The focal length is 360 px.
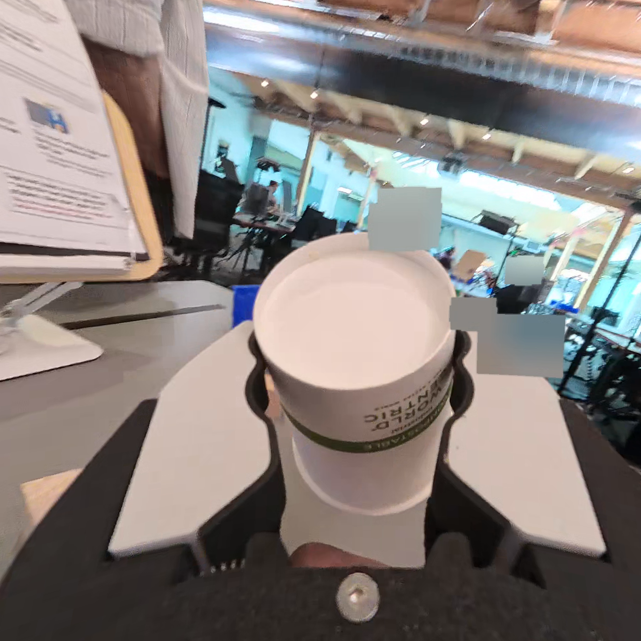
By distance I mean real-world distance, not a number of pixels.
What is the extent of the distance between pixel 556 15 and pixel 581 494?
4.345 meters

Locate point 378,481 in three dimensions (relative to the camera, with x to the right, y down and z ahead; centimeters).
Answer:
(2.4, 6.6, 13.7)

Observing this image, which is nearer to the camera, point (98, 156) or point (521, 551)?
point (521, 551)

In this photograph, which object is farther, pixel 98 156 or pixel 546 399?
pixel 98 156

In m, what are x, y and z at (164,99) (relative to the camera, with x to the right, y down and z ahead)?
(-0.325, -0.468, 0.870)

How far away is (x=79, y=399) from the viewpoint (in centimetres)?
40.4

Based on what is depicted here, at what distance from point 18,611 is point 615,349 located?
385.7 cm

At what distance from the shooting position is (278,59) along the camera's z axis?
4.636 m

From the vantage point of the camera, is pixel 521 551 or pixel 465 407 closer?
pixel 521 551

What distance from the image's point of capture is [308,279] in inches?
4.63

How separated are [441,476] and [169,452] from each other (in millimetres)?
56

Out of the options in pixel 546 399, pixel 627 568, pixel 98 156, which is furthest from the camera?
pixel 98 156

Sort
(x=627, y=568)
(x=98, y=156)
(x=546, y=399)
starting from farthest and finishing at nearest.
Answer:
(x=98, y=156) → (x=546, y=399) → (x=627, y=568)

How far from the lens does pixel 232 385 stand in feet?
0.313

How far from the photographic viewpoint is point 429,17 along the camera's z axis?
12.613 ft

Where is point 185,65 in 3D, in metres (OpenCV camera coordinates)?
(-0.284, -0.550, 0.884)

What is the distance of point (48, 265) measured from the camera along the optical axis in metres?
0.377

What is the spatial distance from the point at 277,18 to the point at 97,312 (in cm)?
471.7

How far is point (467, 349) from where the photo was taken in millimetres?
102

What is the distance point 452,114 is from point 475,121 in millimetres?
261

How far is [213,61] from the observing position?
202.45 inches

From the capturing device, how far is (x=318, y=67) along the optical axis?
14.594ft

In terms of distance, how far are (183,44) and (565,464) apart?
1.065 m
